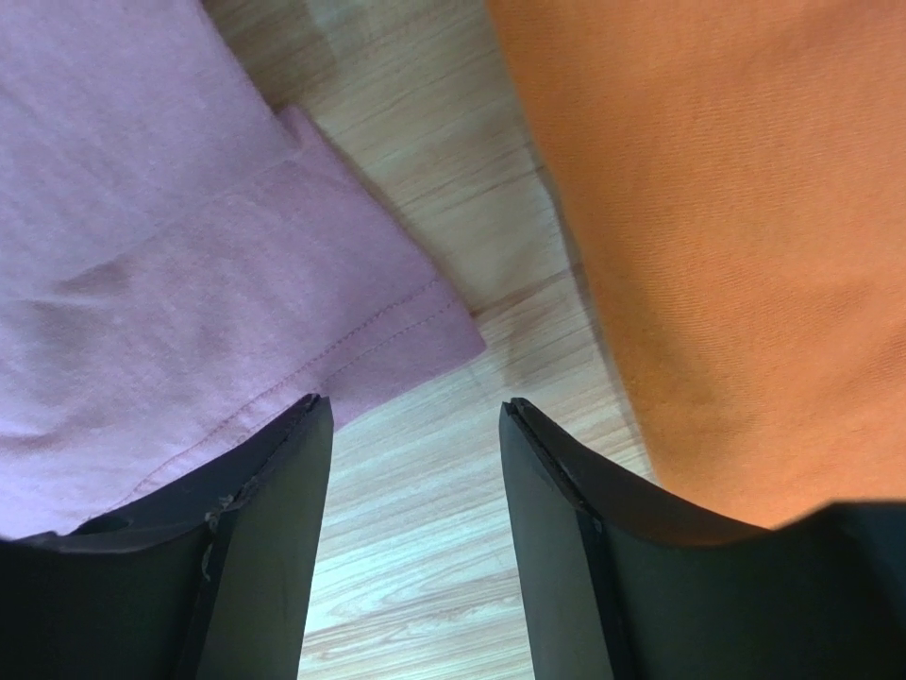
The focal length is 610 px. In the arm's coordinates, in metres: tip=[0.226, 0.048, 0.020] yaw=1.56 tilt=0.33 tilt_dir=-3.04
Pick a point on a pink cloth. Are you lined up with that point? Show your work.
Pink cloth: at (41, 322)
Where the gripper would land: (412, 384)
Error right in the image ≈ -0.079 m
Error up in the image ≈ 0.029 m
Image right, in the arm's axes = (cos(yaw), sin(yaw)) = (cos(1.56), sin(1.56)) = (0.011, 1.000)
Image up, in the arm's axes = (-sin(yaw), cos(yaw)) = (-1.000, 0.011)
Move = error right × image right + error up × image up = -0.079 × (0.011, 1.000) + 0.029 × (-1.000, 0.011) = (-0.030, -0.079) m
New position = tip + move = (0.226, 0.048) + (-0.030, -0.079) = (0.196, -0.031) m
Length of the move = √((-0.030)² + (-0.079)²) = 0.085 m
Lined up (within 0.02 m)? 0.085 ≥ 0.02, so no
